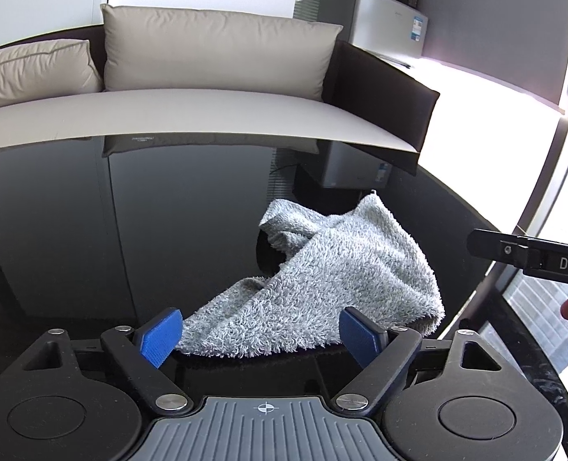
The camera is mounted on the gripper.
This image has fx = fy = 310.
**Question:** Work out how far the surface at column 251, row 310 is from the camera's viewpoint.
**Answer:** 19 centimeters

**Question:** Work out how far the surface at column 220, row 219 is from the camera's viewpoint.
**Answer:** 29 centimeters

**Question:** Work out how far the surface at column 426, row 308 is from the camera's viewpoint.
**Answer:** 20 centimeters

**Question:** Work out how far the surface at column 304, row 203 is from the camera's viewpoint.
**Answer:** 34 centimeters

